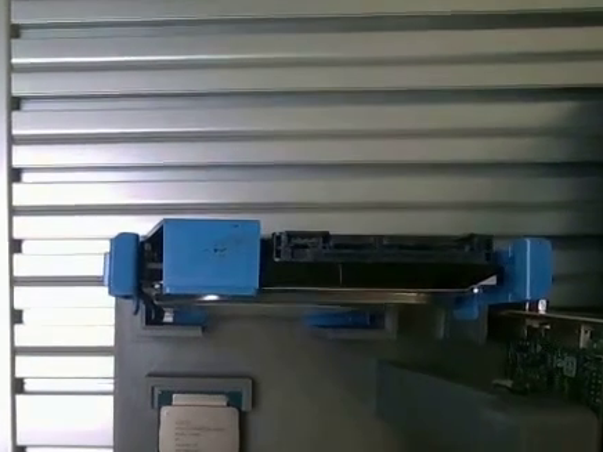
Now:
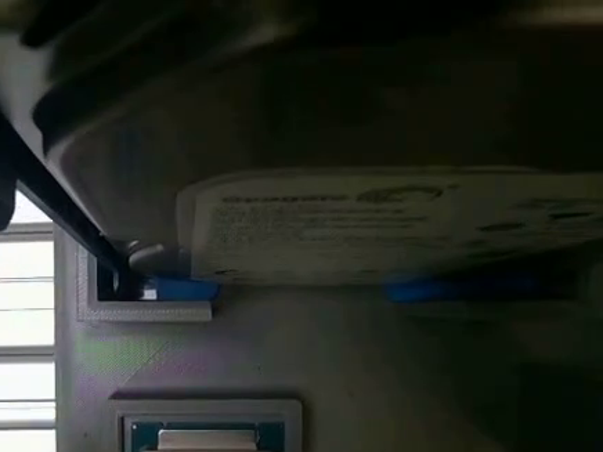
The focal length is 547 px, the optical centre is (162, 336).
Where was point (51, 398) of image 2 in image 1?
[111, 376]
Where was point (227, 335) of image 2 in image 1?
[212, 342]
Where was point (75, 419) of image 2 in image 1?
[125, 388]
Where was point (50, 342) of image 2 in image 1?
[111, 344]
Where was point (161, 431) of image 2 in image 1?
[174, 395]
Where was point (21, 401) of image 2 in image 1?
[92, 378]
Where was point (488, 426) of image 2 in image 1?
[359, 396]
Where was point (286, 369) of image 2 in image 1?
[245, 362]
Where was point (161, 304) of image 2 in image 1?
[176, 327]
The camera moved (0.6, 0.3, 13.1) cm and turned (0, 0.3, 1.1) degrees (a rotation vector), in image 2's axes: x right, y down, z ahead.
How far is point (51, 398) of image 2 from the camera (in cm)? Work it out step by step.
Same point in image 1: (111, 376)
Lens distortion: small
With the camera's turn undone = (111, 376) rotated by (0, -0.3, -1.1) degrees = (109, 377)
Parallax in x = 109 - 51 = 58 px
Pixels from centre = 109 - 162 = -53 px
Depth = (focal length · move right - pixels from centre · move ahead) / parallax = (547 · 0.6 - (-53) · 13.1) / 58 = (328.2 - (-694.3)) / 58 = 1022.5 / 58 = 17.6 cm
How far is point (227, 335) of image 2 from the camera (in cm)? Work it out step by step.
Same point in image 1: (212, 342)
Lens distortion: small
With the camera's turn undone = (212, 342) rotated by (0, -0.3, -1.1) degrees = (209, 341)
Parallax in x = 209 - 227 = -18 px
Pixels from centre = 209 - 162 = 47 px
Depth = (focal length · move right - pixels from centre · move ahead) / parallax = (547 · 0.6 - 47 · 13.1) / (-18) = (328.2 - 615.7) / (-18) = -287.5 / (-18) = 16.0 cm
